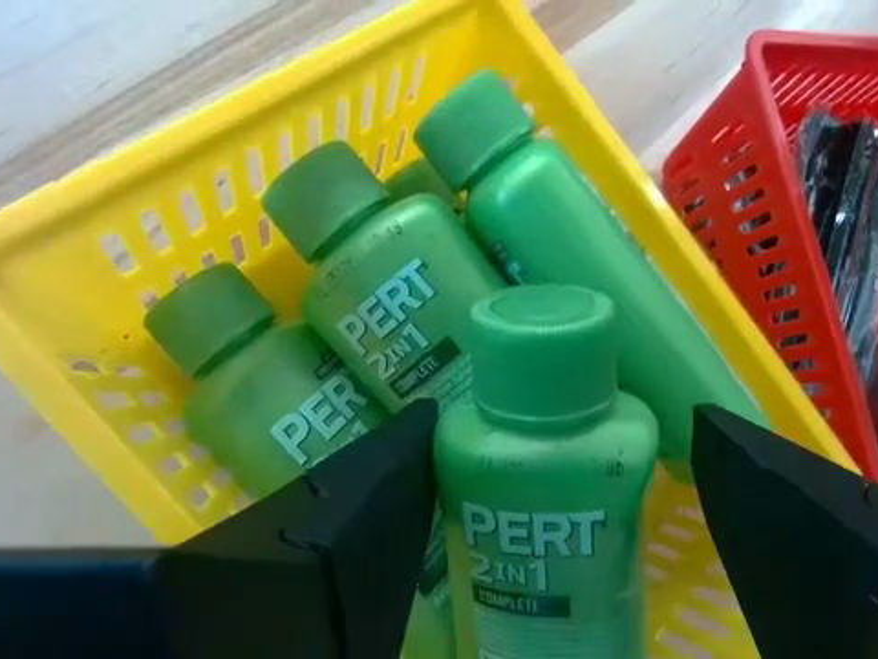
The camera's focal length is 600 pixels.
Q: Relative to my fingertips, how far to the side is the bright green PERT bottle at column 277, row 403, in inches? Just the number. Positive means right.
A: -1.9
